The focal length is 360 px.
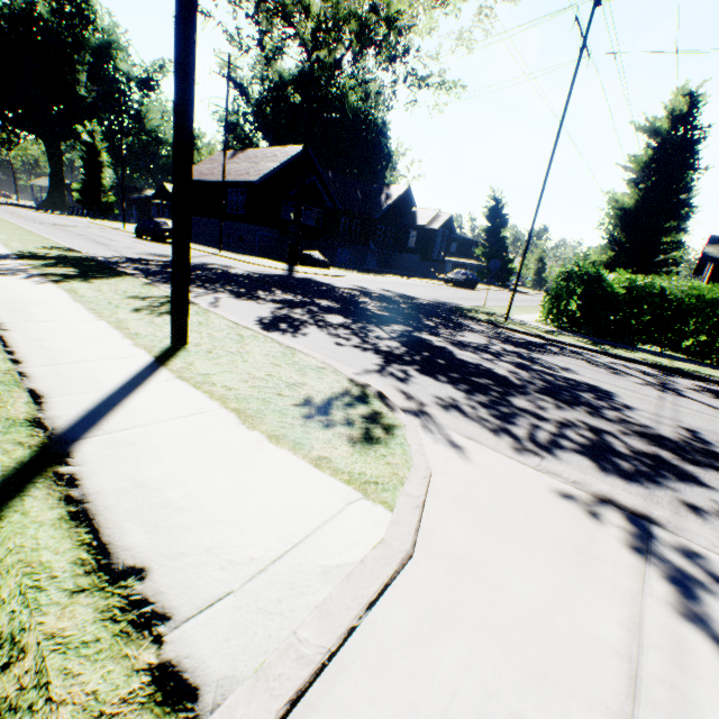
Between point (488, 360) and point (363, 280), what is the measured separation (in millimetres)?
16866

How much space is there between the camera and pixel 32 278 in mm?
7445

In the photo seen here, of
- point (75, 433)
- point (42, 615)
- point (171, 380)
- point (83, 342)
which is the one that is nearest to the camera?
point (42, 615)

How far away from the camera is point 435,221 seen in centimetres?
4294

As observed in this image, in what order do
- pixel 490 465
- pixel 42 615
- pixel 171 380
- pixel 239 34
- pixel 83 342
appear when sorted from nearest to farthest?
pixel 42 615 → pixel 490 465 → pixel 171 380 → pixel 83 342 → pixel 239 34

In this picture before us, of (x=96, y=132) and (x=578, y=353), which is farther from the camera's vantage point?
(x=96, y=132)

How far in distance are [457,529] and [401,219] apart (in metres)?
46.8

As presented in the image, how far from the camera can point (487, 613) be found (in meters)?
1.81

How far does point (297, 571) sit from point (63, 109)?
92.3m

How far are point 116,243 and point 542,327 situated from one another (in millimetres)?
22111

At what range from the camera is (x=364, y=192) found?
45.3 metres

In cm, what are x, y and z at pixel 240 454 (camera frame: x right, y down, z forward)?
(-89, 71, 270)

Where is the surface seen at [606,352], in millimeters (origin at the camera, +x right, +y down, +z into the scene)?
(7154, -212, 10430)

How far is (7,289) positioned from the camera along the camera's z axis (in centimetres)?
625

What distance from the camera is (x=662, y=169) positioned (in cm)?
1593

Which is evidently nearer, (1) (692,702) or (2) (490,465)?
(1) (692,702)

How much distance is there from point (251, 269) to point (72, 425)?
1652 centimetres

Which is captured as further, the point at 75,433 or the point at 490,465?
the point at 490,465

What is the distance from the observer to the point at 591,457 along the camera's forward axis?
3791 mm

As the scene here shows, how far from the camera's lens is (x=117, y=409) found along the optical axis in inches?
119

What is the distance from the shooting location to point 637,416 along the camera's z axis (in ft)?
17.8

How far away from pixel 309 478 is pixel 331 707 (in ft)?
4.30

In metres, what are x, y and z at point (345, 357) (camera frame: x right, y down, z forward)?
(-0.23, -0.03, 5.98)
